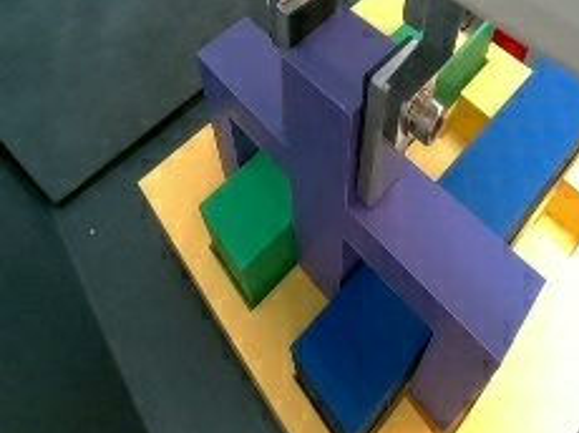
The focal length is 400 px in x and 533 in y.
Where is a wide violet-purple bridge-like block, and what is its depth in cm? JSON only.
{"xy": [303, 106], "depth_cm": 13.4}
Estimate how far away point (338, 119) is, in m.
0.122
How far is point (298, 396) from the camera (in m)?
0.182
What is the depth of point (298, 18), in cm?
12.9
